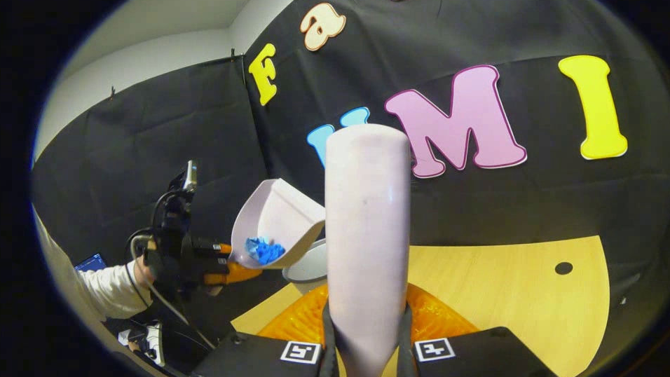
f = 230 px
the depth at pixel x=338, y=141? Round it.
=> ~4 in
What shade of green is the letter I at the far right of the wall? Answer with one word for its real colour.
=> Yellow
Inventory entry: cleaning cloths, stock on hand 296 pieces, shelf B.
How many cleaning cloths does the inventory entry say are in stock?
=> The entry lists 296 pieces in stock.
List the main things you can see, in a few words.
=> Wall letters, dark cloth, pale scoop, crumpled pieces, bin, tabletop, grippers, pale rounded object
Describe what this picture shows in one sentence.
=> A gripper holds a pale rounded object upright in front of the camera while a second gripper at the left holds a scoop with crumpled pieces near a bin, with big cut-out letters on the dark backdrop.
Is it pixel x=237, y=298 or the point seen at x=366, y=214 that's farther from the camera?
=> pixel x=237, y=298
